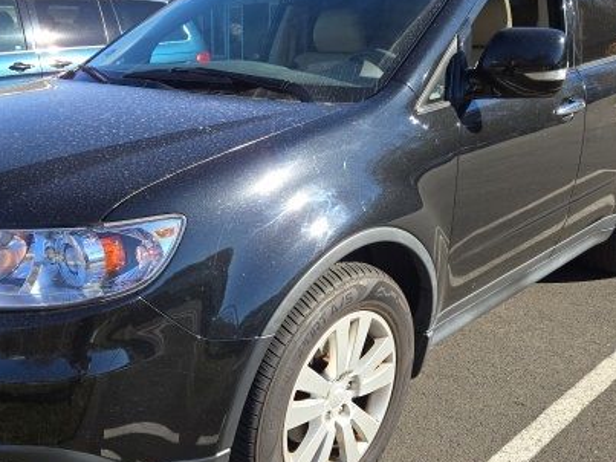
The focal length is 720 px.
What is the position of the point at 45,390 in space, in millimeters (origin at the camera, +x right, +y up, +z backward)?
(-608, -370, -1603)

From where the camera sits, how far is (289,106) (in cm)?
233

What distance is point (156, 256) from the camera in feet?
5.64

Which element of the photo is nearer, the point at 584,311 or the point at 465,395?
the point at 465,395

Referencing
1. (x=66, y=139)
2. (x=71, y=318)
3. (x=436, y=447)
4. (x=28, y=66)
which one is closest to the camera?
(x=71, y=318)

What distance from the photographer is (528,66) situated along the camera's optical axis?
2609 mm

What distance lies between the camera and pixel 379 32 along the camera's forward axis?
272cm

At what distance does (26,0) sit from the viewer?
260 inches

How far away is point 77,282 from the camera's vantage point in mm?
1653

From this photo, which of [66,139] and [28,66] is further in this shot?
[28,66]

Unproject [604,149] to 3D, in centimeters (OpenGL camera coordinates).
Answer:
(147, 40, -375)

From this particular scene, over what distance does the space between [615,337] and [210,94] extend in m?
2.48

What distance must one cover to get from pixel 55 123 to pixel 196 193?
2.31ft

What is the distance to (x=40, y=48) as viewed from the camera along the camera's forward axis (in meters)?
6.59

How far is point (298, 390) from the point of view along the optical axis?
210 cm

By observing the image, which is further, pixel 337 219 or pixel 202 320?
pixel 337 219

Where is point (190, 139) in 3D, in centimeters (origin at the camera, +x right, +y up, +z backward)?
(-33, 26, -201)

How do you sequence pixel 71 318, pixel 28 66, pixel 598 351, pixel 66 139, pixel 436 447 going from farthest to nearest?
pixel 28 66 > pixel 598 351 > pixel 436 447 > pixel 66 139 > pixel 71 318

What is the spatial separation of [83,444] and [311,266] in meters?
0.75

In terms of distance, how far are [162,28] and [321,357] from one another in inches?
77.3

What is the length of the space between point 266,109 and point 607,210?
247 cm

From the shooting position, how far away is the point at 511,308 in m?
4.14

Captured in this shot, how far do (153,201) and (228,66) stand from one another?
1.22 meters
